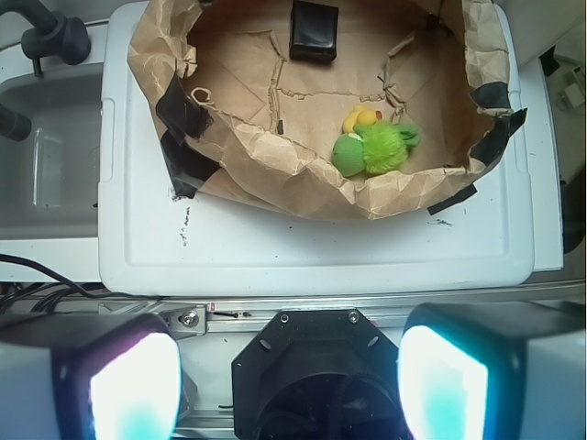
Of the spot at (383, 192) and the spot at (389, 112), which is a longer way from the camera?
the spot at (389, 112)
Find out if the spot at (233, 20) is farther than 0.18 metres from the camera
yes
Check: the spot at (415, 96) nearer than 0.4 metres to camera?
yes
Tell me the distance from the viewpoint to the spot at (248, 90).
0.290 metres
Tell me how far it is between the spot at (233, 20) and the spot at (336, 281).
0.271 metres
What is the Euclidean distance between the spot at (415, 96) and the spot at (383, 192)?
0.165 metres
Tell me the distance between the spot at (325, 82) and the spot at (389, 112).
0.068 metres
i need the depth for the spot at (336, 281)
0.265 metres
